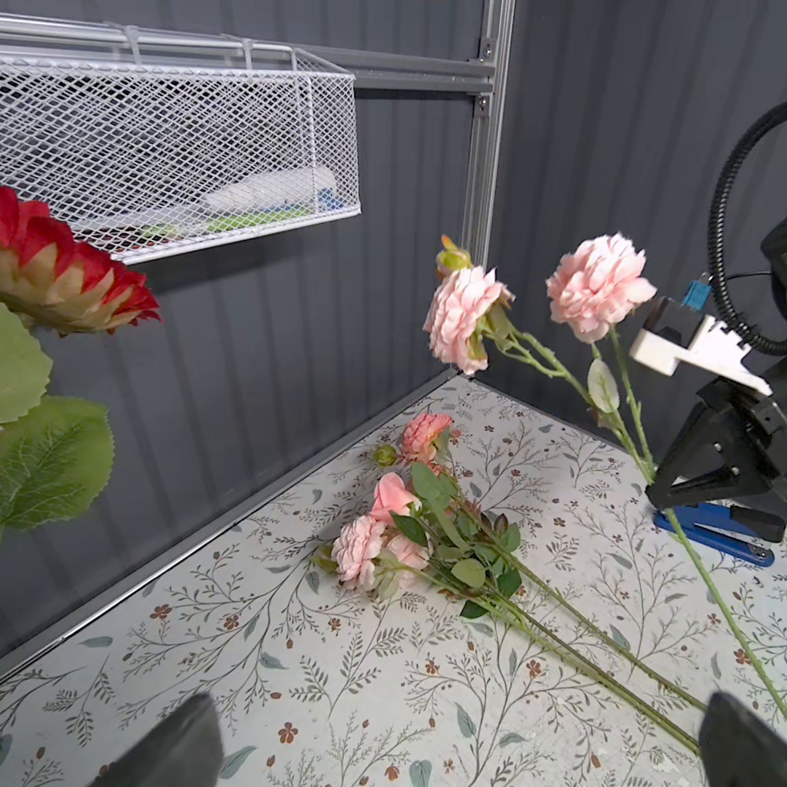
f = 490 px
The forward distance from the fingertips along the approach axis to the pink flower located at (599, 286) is 28.8 cm.
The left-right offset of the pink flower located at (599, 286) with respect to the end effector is 9.9 cm right.
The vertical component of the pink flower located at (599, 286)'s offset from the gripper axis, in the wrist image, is 2.2 cm up.
